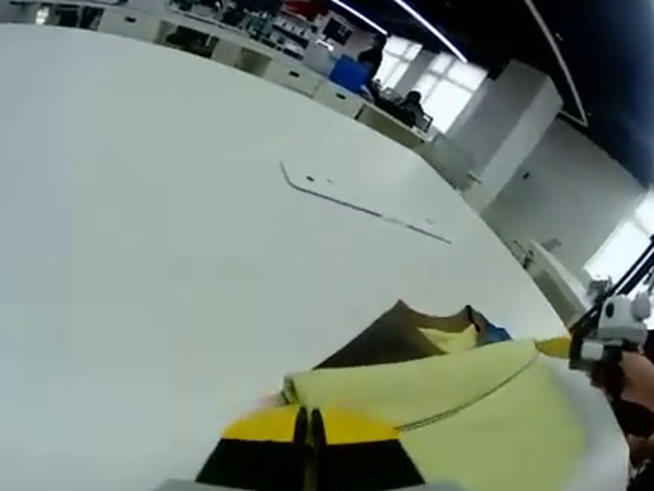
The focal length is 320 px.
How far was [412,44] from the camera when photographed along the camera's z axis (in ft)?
18.663

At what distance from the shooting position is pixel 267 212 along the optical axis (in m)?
0.260

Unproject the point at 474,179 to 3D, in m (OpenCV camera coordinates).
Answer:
(1.747, -0.805, 3.462)

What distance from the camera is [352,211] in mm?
352

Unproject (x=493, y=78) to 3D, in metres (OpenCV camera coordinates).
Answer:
(2.817, -2.848, 4.352)

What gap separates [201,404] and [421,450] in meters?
0.113

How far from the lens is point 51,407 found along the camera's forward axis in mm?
77

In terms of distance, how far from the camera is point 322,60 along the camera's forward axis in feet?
7.905

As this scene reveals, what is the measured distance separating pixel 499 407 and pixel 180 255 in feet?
0.819

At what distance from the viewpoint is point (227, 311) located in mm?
164

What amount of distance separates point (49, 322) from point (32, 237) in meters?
0.060

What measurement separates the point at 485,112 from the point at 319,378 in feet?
15.306

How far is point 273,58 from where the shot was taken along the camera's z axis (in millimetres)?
1882

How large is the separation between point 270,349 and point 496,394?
0.183m

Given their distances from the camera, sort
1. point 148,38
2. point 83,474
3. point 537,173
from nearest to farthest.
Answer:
point 83,474 → point 148,38 → point 537,173

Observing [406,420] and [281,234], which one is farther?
[281,234]

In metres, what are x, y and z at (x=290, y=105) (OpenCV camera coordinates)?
(-0.072, -0.294, 0.628)

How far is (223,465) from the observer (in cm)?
6.8

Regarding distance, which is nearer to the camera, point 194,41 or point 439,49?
point 194,41

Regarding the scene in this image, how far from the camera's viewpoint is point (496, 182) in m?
3.976

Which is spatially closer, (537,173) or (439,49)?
(537,173)

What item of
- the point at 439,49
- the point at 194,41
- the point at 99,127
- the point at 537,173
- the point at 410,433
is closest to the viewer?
the point at 410,433

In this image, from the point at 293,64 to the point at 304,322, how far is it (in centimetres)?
222.8
